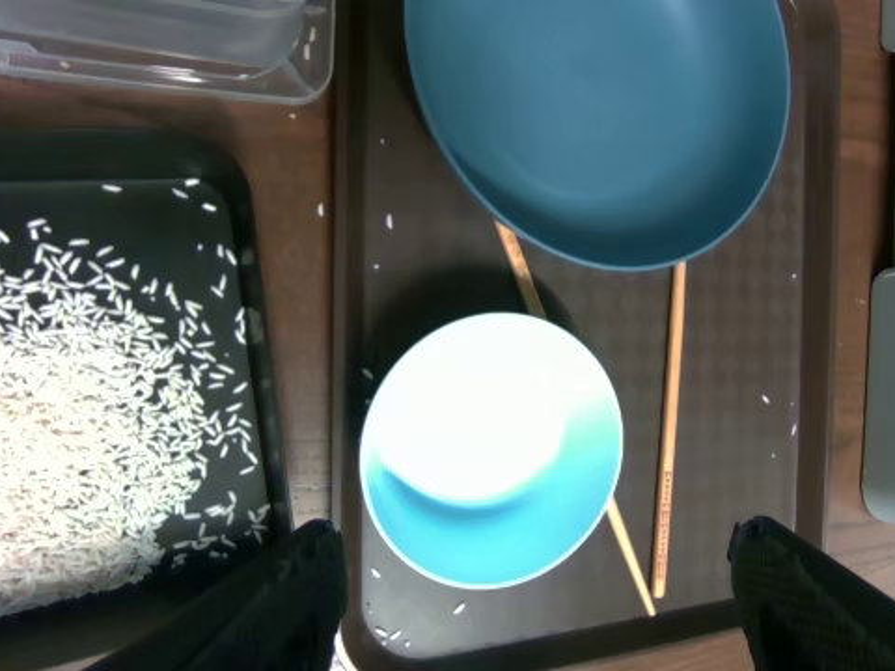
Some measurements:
The gripper-frame move from the fingertips to the black tray at pixel (x=34, y=174) is 19.3 cm to the left, 2.6 cm up and 16.5 cm forward.
